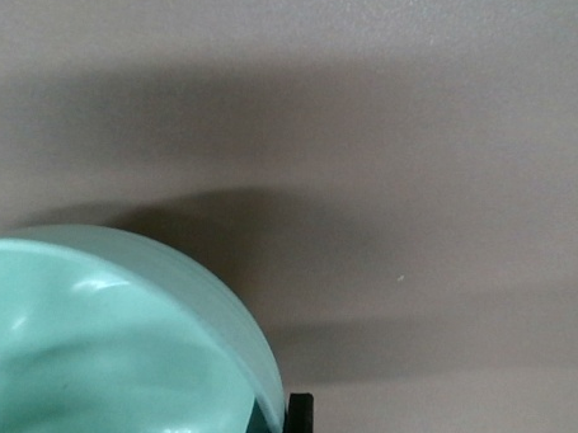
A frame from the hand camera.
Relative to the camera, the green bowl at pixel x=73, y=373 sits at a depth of 185 mm.
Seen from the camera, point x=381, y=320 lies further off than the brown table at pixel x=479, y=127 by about 25 mm.
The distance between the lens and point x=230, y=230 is 175 mm.
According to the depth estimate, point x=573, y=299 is 174 mm from the camera.
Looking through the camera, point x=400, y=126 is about 159 mm away.
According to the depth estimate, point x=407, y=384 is 191 mm from the camera.
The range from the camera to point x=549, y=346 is 181 mm.
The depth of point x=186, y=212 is 174 mm.
